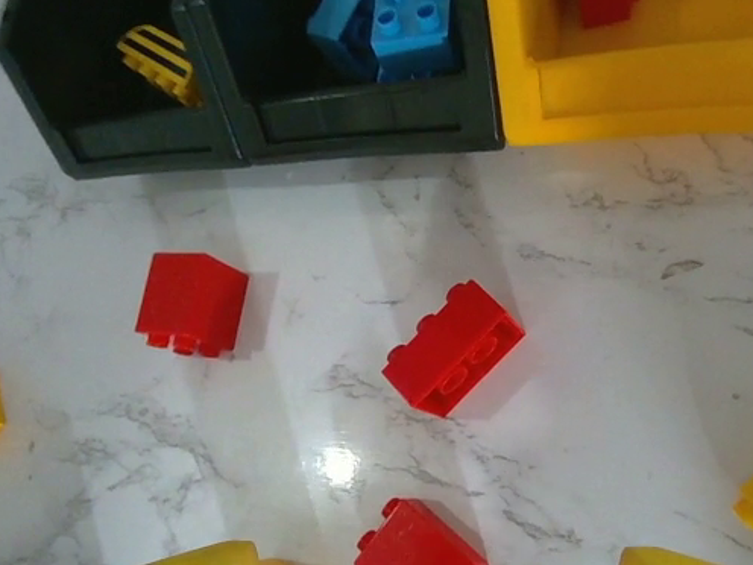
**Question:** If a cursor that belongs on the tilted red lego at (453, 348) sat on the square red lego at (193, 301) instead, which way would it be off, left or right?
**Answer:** Left.

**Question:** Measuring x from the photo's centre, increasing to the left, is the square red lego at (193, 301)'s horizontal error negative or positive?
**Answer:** Positive.

